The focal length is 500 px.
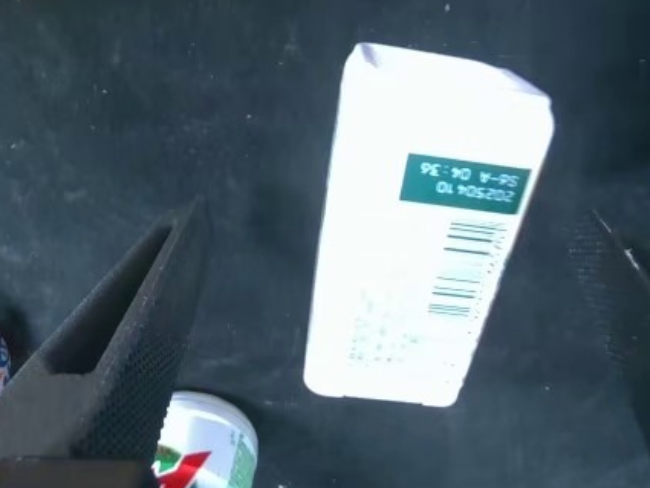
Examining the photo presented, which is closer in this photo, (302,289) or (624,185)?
(624,185)

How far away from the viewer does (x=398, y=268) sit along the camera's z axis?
10.3 centimetres

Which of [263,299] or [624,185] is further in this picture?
[263,299]

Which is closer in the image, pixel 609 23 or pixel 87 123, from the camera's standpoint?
pixel 609 23

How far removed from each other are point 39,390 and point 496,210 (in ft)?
0.27

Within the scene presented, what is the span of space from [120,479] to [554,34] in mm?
124

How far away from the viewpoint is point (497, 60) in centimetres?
11.9

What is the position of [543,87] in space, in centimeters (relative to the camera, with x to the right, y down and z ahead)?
(5.5, -3.9, 12.1)

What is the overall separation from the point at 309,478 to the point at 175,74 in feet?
0.56

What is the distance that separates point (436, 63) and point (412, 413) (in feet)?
0.43

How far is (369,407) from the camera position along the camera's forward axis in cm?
18.7

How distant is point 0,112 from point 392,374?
0.404 ft

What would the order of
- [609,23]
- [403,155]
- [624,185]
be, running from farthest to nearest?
[624,185], [609,23], [403,155]

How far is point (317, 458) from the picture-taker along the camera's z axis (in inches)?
8.08

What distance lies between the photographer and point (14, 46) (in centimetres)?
12.7

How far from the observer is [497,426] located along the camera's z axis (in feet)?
0.61

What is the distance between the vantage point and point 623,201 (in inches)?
5.32

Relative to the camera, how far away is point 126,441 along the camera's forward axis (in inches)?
3.16

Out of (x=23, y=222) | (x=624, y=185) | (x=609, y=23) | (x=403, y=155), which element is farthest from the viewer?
(x=23, y=222)

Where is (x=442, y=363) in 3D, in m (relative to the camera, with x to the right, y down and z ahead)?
(0.028, 0.028, 0.116)

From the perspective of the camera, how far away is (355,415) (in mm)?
189

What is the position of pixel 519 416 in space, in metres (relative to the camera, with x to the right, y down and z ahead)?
(0.074, 0.066, 0.184)

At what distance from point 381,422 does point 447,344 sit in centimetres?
9.1
